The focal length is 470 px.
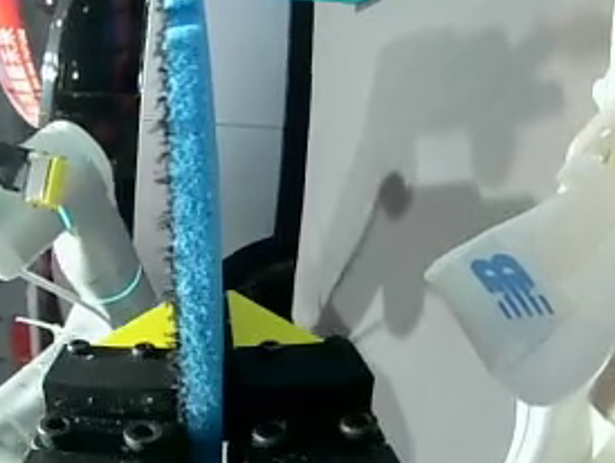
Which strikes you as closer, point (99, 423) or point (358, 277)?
point (99, 423)

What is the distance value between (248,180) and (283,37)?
0.817 metres

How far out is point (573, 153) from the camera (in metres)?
0.163

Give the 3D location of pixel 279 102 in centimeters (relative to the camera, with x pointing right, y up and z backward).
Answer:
(-14.7, 70.0, -252.2)

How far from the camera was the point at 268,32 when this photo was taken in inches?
95.20

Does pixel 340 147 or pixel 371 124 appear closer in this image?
pixel 371 124

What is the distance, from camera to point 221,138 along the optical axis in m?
2.501

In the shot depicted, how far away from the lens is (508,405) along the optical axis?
332 millimetres

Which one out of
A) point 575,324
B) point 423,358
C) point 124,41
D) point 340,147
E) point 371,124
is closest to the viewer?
point 575,324

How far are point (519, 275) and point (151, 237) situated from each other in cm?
257.1

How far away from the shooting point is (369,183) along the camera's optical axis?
2.098 ft

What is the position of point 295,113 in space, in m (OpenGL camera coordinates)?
(-0.063, 0.643, -2.559)

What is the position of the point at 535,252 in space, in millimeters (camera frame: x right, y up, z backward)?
(69, -10, -133)

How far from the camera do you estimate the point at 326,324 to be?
0.802 m

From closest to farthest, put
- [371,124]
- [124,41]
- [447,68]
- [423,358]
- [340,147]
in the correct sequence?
[447,68] → [423,358] → [371,124] → [340,147] → [124,41]

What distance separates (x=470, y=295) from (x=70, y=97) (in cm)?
266.2

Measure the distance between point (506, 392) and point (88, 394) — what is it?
13.52 inches

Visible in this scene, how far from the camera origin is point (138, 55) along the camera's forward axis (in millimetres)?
2408

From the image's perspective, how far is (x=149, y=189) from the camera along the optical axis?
8.177 ft

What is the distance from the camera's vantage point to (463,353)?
1.327 ft

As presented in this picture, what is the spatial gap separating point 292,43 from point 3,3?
4.524m

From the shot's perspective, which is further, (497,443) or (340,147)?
(340,147)

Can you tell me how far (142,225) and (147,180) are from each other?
255mm
